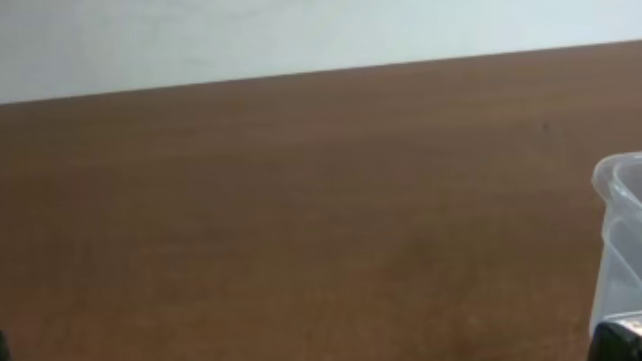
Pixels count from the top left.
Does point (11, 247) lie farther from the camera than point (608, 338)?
yes
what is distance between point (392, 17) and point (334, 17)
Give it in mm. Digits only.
61
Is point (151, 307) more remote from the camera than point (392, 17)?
no
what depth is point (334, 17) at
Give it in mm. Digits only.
596
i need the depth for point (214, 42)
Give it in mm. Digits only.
593
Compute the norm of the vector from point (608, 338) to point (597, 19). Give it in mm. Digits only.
636
